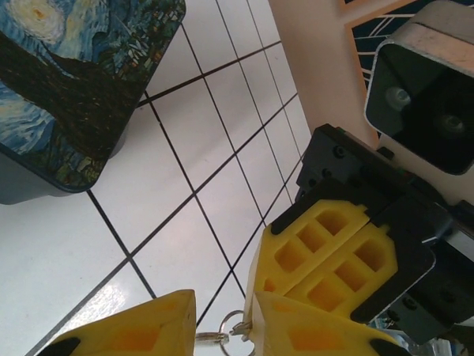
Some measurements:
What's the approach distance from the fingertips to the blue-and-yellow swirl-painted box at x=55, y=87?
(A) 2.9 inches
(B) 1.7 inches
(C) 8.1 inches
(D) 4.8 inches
(A)
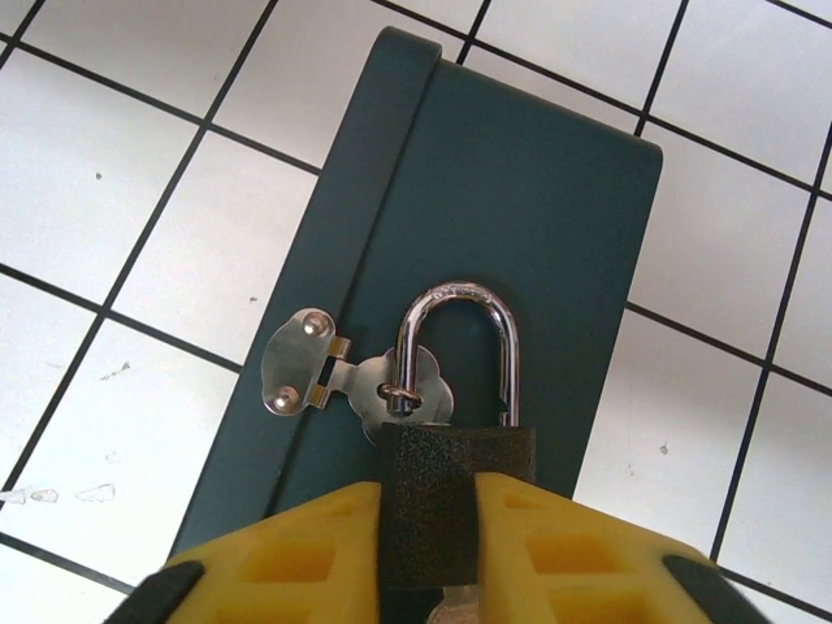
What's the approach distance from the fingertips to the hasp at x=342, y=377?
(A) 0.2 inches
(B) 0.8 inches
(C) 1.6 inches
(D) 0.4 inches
(B)
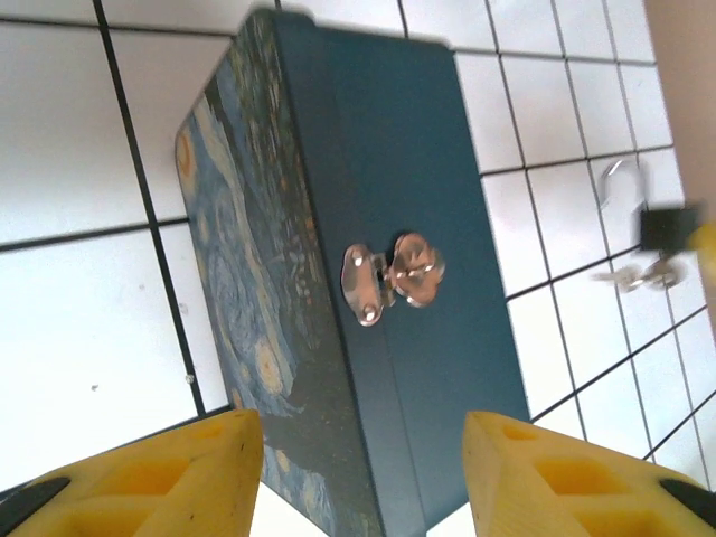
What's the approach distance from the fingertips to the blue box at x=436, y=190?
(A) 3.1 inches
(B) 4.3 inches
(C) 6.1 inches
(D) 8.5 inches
(A)
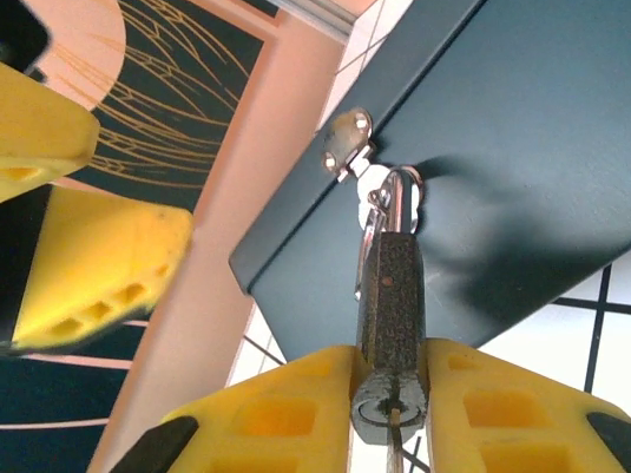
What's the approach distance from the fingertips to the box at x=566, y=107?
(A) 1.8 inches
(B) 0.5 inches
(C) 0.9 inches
(C)
